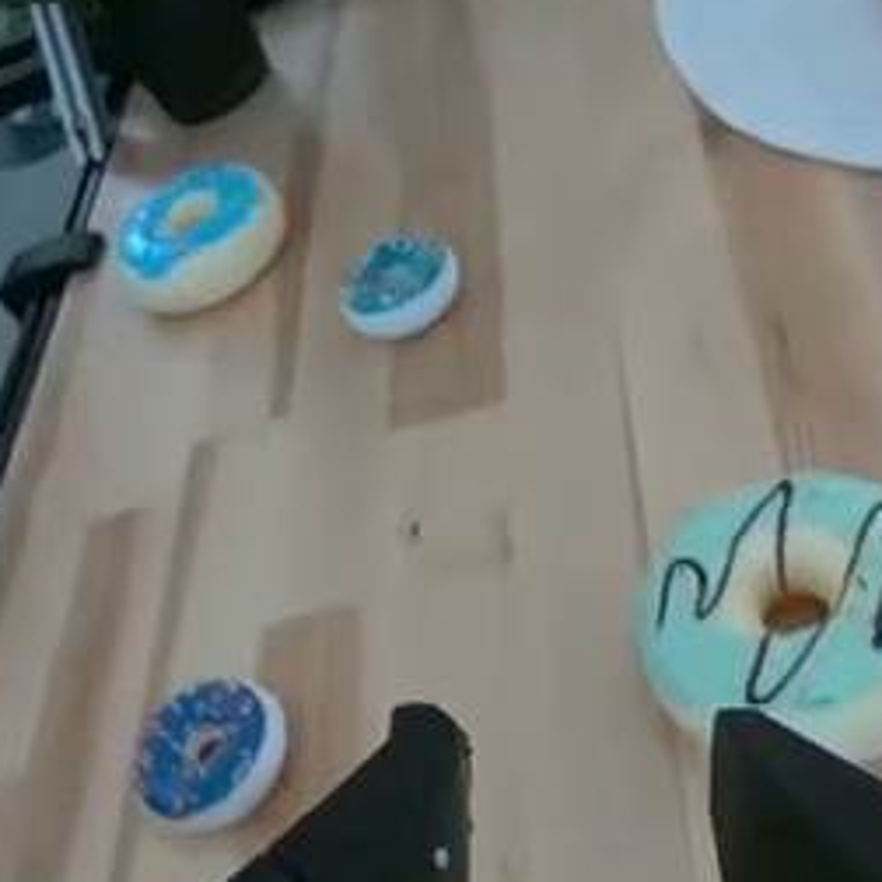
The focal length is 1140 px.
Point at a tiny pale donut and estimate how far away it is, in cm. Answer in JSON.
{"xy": [803, 614], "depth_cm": 29.3}
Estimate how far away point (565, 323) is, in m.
0.417
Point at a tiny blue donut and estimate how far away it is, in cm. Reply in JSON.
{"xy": [211, 764], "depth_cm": 33.3}
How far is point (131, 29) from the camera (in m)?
0.582
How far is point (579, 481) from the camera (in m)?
0.369
